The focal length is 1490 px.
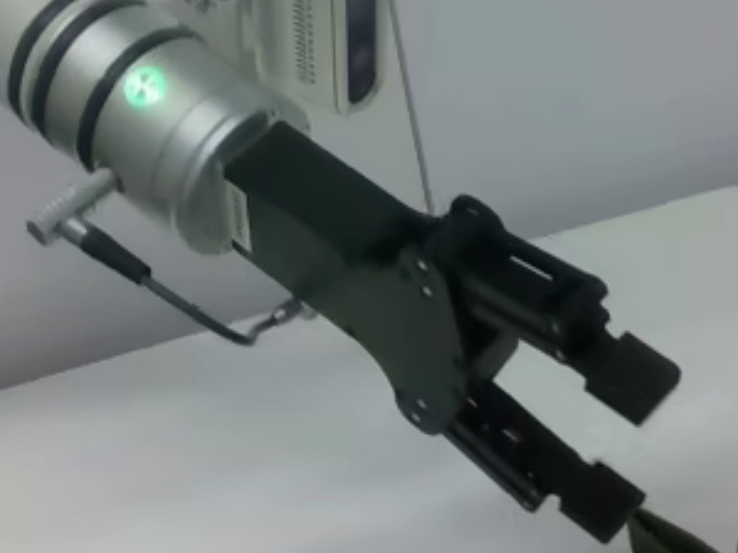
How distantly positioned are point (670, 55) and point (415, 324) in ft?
1.90

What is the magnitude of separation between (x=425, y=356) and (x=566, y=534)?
5.05 inches

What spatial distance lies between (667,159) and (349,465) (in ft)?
1.41

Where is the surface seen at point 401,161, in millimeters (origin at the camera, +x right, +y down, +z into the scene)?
(20, -72, 931)

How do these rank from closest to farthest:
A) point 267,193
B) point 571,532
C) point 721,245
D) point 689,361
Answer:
1. point 267,193
2. point 571,532
3. point 689,361
4. point 721,245

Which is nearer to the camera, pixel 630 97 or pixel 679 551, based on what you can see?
pixel 679 551

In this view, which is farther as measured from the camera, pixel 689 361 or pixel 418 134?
pixel 418 134

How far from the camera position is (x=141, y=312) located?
90.4cm

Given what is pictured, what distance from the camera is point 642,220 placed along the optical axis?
91.0cm

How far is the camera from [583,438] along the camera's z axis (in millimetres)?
611

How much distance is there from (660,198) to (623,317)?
0.26 m

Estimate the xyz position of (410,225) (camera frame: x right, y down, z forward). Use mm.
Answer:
(12, -15, 438)

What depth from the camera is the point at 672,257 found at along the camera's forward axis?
824 mm

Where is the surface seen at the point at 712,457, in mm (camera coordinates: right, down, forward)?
(129, 68, 570)

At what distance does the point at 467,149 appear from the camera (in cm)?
94.0

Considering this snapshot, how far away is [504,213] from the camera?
3.142 feet

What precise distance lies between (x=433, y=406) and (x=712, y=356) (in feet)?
0.83

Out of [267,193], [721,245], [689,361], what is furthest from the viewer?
[721,245]

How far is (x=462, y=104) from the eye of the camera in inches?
36.73

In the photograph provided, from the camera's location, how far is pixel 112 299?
899 millimetres

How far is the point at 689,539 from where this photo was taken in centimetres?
45.6

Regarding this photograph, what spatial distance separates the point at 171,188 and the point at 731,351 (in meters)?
0.31

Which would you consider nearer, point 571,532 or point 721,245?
point 571,532
